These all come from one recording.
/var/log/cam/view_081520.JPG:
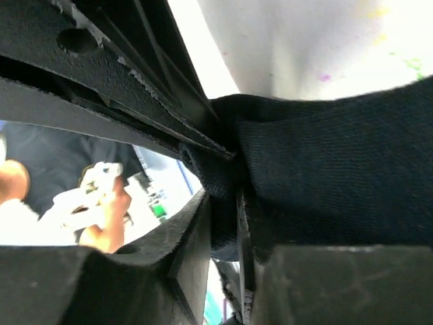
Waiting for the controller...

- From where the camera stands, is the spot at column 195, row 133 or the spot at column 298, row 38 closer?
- the spot at column 298, row 38
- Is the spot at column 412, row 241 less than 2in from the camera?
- no
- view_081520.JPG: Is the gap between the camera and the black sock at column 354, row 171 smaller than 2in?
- no
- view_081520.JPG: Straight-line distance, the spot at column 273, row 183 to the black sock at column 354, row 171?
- ~1.5in
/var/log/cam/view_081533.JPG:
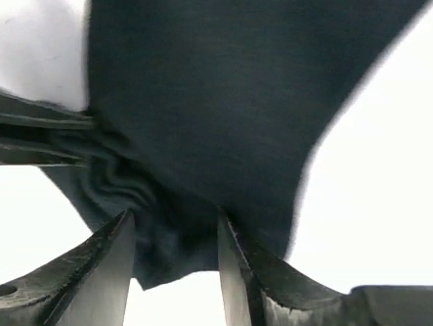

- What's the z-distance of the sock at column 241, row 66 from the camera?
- ~4.6in
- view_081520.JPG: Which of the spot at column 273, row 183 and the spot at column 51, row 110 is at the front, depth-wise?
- the spot at column 51, row 110
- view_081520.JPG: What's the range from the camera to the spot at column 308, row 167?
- ~4.2in
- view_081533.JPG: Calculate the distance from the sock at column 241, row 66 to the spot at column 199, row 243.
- ~3.0in
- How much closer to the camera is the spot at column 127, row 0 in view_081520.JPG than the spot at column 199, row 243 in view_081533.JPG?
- 2.1in
